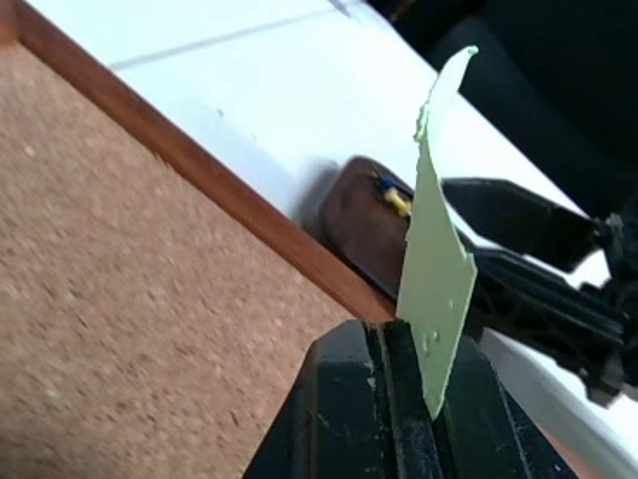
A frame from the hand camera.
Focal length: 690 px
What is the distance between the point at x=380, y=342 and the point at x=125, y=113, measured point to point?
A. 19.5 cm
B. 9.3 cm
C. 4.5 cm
A. 19.5 cm
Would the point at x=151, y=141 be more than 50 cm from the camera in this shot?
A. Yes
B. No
B. No
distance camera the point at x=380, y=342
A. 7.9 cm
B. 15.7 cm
A. 7.9 cm
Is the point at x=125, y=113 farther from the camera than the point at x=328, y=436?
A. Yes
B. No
A. Yes
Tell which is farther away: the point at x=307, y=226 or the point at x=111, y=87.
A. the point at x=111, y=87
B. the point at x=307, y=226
B. the point at x=307, y=226
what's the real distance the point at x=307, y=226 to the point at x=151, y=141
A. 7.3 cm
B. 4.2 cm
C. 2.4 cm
A. 7.3 cm
